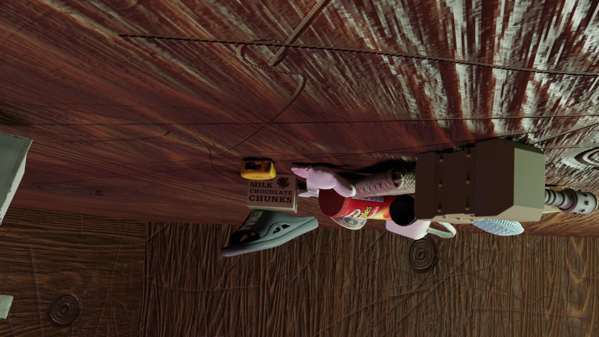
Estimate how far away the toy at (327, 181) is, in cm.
93.9
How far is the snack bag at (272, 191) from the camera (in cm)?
115.7
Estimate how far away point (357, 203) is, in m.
1.040
